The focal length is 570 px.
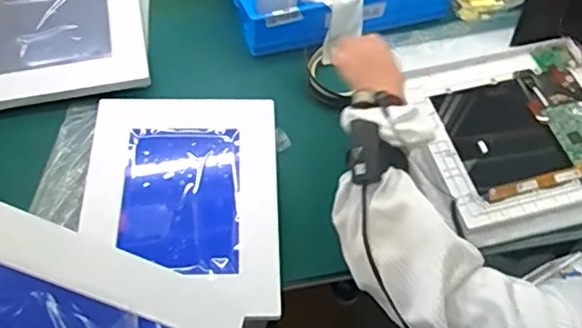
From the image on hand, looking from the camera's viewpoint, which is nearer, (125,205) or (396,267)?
(396,267)

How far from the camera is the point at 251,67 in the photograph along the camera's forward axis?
0.86 metres

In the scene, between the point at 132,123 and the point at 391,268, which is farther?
the point at 132,123

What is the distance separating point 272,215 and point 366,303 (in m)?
0.79

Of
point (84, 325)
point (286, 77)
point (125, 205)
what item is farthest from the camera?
point (286, 77)

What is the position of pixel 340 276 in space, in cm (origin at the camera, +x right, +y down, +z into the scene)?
(6.1, 13.5, 73.5)

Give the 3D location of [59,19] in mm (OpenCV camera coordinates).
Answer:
(-365, -228, 858)

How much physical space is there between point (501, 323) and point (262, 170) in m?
0.34

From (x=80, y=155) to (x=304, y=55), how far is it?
360 millimetres

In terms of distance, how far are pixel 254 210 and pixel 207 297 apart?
0.17 m

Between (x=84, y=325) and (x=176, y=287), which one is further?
(x=176, y=287)

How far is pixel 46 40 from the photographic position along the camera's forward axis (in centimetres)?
83.9

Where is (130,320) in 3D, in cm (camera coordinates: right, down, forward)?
(-14.4, 13.7, 52.0)

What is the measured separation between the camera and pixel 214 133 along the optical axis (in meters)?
0.78

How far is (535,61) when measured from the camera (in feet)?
2.94

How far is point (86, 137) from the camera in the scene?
794 mm

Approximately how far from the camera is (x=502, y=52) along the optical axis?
2.899ft

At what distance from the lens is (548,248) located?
0.78 metres

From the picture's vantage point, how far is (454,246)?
57.9 centimetres

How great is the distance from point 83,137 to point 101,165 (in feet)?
0.19

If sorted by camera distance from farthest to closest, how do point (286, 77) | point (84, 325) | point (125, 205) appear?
1. point (286, 77)
2. point (125, 205)
3. point (84, 325)

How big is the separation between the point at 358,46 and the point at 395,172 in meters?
0.19

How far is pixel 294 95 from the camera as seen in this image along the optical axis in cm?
83.3
